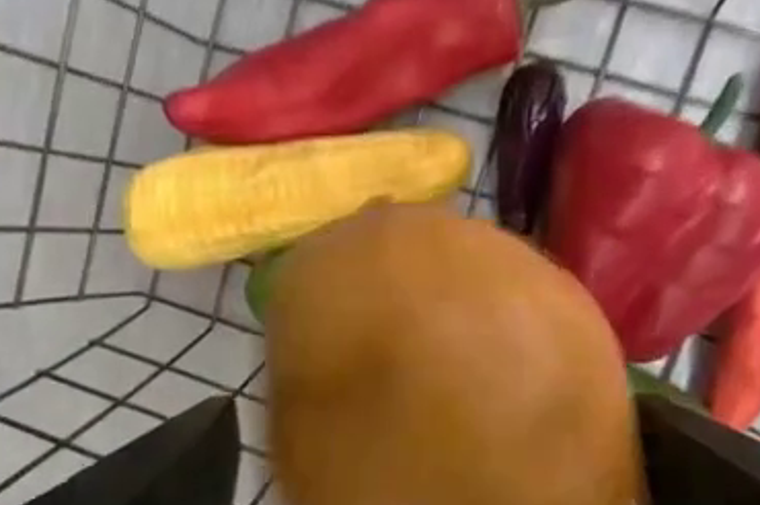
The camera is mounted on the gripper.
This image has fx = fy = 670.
Suppose a straight sweep across the picture passes the yellow corn cob and then the red bell pepper at (668, 218). Does it end on the right or left side?
[A] left
[B] right
[B]
If the red bell pepper at (668, 218) shifted slightly right in the frame, would the horizontal distance between the red bell pepper at (668, 218) and the yellow corn cob shrink?
[A] no
[B] yes
[A]
